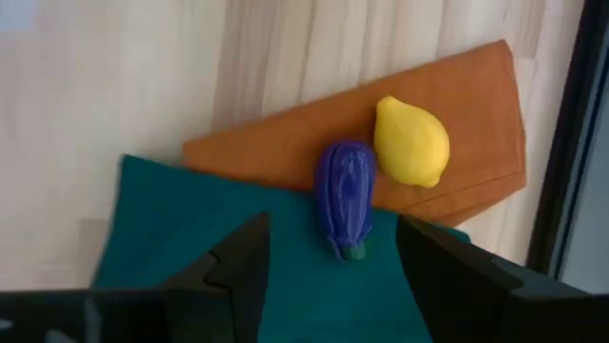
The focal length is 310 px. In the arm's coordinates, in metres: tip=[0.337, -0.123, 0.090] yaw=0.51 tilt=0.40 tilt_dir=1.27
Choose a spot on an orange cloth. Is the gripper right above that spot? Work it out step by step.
Orange cloth: pixel (265, 152)
Spot straight below the gripper: (282, 196)
Gap right in the image ≈ -0.009 m
Gap up in the image ≈ 0.025 m
Image right, in the arm's axes = (cos(yaw), sin(yaw)) = (cos(0.51), sin(0.51)) = (0.873, 0.488)
Image up, in the arm's axes = (-sin(yaw), cos(yaw)) = (-0.488, 0.873)
Move = gap right × image right + gap up × image up = -0.009 × (0.873, 0.488) + 0.025 × (-0.488, 0.873) = (-0.020, 0.017) m
Target = tip + move = (0.337, -0.123) + (-0.020, 0.017) = (0.317, -0.106) m
Distance to move = √((-0.020)² + 0.017²) = 0.026 m
Lined up (within 0.02 m)? 0.026 ≥ 0.02, so no
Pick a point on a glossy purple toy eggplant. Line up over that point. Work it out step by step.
Glossy purple toy eggplant: pixel (345, 171)
Spot straight below the gripper: (282, 196)
Gap right in the image ≈ 0.034 m
Gap up in the image ≈ 0.014 m
Image right, in the arm's axes = (cos(yaw), sin(yaw)) = (cos(0.51), sin(0.51)) = (0.873, 0.488)
Image up, in the arm's axes = (-sin(yaw), cos(yaw)) = (-0.488, 0.873)
Move = gap right × image right + gap up × image up = 0.034 × (0.873, 0.488) + 0.014 × (-0.488, 0.873) = (0.023, 0.029) m
Target = tip + move = (0.337, -0.123) + (0.023, 0.029) = (0.360, -0.094) m
Distance to move = √(0.023² + 0.029²) = 0.037 m
Already lined up (within 0.02 m)? 0.037 ≥ 0.02, so no
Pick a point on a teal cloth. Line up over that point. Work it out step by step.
Teal cloth: pixel (337, 301)
Spot straight below the gripper: (282, 196)
Gap right in the image ≈ 0.037 m
Gap up in the image ≈ -0.072 m
Image right, in the arm's axes = (cos(yaw), sin(yaw)) = (cos(0.51), sin(0.51)) = (0.873, 0.488)
Image up, in the arm's axes = (-sin(yaw), cos(yaw)) = (-0.488, 0.873)
Move = gap right × image right + gap up × image up = 0.037 × (0.873, 0.488) + (-0.072) × (-0.488, 0.873) = (0.067, -0.045) m
Target = tip + move = (0.337, -0.123) + (0.067, -0.045) = (0.404, -0.168) m
Distance to move = √(0.067² + (-0.045)²) = 0.081 m
Already lined up (within 0.02 m)? 0.081 ≥ 0.02, so no
